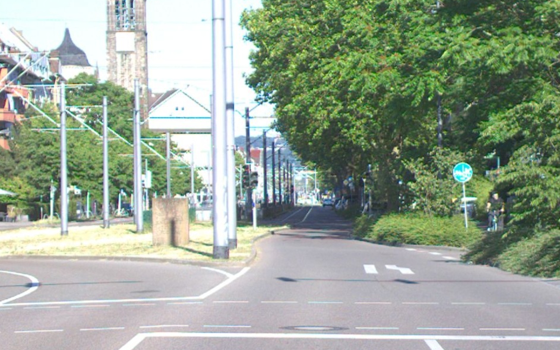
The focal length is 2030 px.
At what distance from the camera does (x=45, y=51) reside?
7380 centimetres

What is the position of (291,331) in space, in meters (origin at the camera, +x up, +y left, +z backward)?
(-1.68, -0.13, -21.89)

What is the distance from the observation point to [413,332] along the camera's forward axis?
2204 centimetres

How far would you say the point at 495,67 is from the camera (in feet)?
218

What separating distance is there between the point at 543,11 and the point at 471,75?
3.82m

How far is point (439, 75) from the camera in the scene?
225 ft

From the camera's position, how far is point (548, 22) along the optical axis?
220 feet

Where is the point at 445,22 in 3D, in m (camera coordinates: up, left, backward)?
(5.04, -5.51, -67.70)

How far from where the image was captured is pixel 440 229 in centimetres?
6452

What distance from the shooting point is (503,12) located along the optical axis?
70380mm

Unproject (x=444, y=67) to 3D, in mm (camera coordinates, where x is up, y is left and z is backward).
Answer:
(3594, -5550, -68650)

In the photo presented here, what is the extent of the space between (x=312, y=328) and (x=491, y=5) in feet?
155

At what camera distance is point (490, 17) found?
70.1 m

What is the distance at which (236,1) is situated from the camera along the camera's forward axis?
47.5m
